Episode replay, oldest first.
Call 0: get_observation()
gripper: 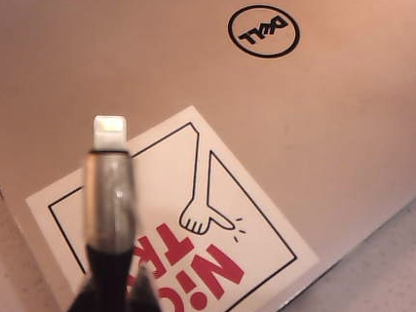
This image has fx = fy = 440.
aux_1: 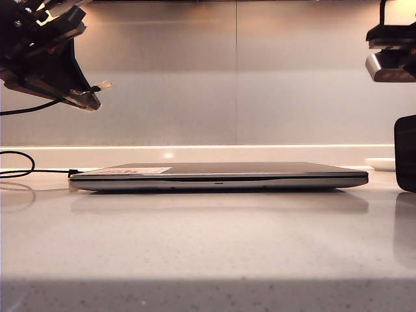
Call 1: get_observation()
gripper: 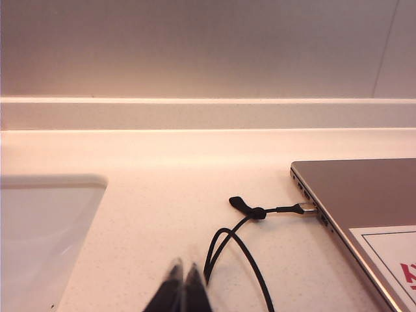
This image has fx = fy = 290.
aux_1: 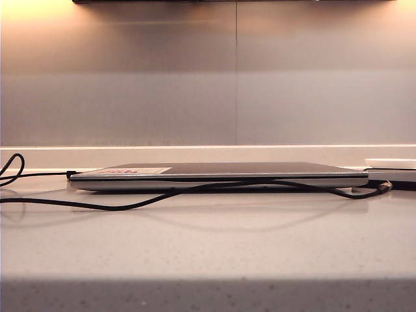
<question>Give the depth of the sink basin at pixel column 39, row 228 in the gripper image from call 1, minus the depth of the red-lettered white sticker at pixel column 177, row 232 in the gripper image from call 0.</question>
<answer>3.9 inches</answer>
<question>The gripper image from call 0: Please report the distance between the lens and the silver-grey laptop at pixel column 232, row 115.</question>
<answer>8.7 inches</answer>
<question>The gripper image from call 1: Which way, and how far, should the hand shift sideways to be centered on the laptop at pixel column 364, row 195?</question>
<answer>6.5 inches right</answer>
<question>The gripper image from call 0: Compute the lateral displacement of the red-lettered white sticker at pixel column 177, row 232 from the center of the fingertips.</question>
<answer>0.6 inches right</answer>
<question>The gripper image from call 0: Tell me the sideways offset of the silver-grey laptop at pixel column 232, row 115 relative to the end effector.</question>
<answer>1.7 inches right</answer>
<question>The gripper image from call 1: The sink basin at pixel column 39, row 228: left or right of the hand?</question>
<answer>left</answer>
